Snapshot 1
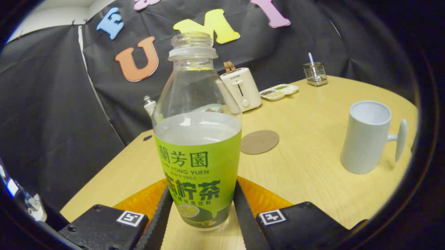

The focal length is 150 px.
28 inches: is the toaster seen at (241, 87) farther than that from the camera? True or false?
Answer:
false
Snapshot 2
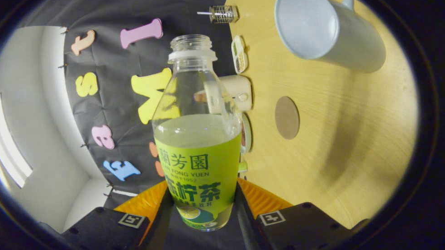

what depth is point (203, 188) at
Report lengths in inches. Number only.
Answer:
3.6
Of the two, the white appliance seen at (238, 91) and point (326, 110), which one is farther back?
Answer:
white appliance seen at (238, 91)
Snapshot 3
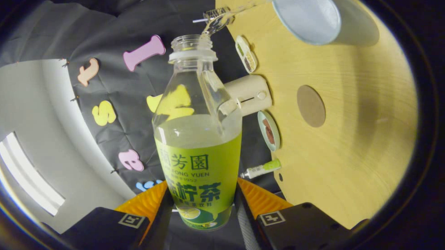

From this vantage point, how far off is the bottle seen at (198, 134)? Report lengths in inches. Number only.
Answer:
3.1
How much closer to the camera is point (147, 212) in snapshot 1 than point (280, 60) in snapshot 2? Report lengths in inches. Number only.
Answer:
10.1
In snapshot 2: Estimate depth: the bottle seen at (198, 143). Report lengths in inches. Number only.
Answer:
3.2
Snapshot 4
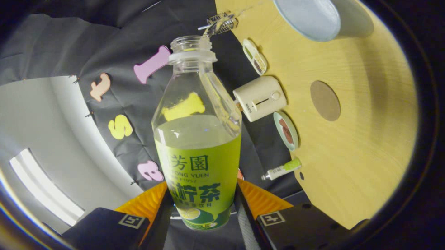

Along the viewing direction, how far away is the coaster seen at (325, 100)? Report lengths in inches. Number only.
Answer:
12.3
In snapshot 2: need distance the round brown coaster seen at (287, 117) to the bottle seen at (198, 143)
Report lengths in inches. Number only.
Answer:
14.0
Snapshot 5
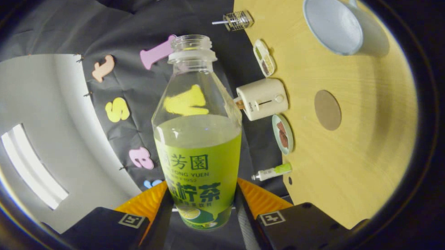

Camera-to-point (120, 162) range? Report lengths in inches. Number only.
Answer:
42.2
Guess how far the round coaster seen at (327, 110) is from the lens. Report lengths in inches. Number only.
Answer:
12.8
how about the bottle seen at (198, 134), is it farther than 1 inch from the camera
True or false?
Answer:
true
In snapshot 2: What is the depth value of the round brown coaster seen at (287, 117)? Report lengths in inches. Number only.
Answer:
14.8
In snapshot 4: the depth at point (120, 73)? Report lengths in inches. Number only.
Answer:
29.1
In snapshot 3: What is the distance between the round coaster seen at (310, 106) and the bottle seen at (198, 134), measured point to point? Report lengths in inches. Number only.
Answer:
14.5
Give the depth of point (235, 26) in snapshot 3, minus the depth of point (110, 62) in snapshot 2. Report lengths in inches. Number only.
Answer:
-3.6
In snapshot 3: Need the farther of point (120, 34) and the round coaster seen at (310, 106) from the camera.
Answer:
point (120, 34)
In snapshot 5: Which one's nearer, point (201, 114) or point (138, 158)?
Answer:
point (201, 114)
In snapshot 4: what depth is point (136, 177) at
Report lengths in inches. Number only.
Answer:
43.2
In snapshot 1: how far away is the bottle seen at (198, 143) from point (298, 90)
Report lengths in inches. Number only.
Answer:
26.1
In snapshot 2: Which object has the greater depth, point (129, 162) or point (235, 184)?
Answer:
point (129, 162)
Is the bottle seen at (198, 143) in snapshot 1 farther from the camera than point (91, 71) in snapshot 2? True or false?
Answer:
false
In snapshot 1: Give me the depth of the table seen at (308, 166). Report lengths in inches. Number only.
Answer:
8.5
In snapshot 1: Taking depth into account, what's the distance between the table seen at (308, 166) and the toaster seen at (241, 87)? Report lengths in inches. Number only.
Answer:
15.0
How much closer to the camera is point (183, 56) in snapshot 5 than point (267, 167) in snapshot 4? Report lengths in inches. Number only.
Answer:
33.2
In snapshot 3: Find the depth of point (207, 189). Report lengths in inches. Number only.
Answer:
3.6
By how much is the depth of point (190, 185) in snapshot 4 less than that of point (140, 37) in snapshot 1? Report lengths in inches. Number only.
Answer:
22.4
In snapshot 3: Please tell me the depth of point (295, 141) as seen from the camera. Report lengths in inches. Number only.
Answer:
21.3
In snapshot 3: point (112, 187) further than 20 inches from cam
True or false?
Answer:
true
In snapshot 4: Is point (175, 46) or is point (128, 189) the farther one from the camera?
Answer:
point (128, 189)
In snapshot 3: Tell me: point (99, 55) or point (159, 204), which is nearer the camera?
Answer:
point (159, 204)
